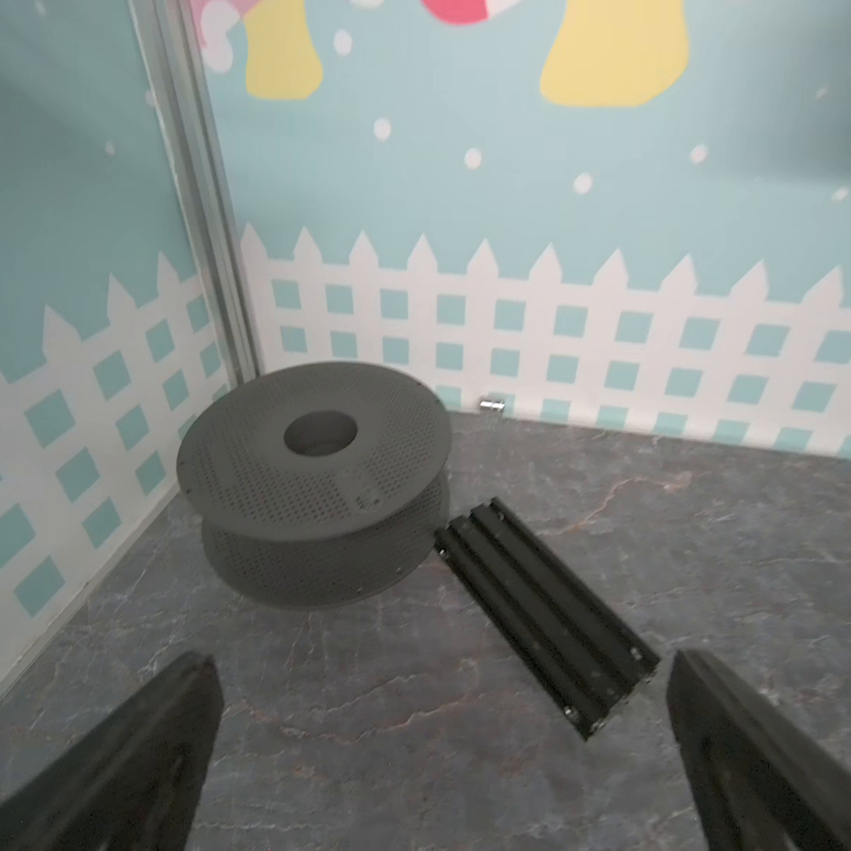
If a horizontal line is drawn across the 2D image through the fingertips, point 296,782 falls below it.
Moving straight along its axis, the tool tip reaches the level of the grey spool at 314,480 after 7.9 in.
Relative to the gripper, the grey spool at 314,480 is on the left.
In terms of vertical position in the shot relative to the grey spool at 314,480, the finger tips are further down.
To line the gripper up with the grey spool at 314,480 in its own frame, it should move 3.2 in to the left and 3.7 in down.
